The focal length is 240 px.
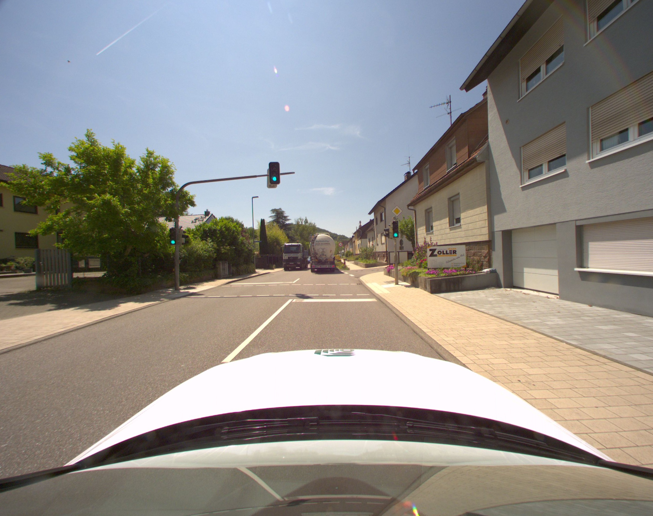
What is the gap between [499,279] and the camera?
9277 mm

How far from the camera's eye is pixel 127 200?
11.1 m

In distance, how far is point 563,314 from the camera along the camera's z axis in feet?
17.4

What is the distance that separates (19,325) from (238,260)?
15.2 metres

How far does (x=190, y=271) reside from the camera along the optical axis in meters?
15.3

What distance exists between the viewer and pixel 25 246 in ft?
64.0

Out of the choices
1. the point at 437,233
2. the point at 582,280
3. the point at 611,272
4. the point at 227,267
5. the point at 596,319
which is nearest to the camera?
the point at 596,319

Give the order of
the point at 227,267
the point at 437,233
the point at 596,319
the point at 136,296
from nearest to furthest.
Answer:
1. the point at 596,319
2. the point at 136,296
3. the point at 437,233
4. the point at 227,267

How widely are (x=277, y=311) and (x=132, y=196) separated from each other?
11.8m

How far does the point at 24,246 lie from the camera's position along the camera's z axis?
21.7 metres

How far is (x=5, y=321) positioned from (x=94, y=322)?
2.34m

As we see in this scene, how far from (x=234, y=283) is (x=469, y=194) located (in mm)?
13938

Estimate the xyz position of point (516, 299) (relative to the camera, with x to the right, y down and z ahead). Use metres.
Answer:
(5.31, 1.23, 7.00)

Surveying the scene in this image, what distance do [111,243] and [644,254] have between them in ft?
53.8

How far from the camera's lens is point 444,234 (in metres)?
13.5

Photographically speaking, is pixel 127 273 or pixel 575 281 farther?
pixel 127 273

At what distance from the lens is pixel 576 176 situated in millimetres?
6163

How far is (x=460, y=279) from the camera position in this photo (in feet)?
30.6

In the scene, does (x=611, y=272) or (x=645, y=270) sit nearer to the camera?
(x=645, y=270)

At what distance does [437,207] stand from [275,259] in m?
27.0

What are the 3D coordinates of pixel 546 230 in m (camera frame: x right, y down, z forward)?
(6.65, -0.79, 7.55)

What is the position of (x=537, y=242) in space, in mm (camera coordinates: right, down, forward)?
(6668, -463, 7904)

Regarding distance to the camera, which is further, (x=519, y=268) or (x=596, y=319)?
(x=519, y=268)
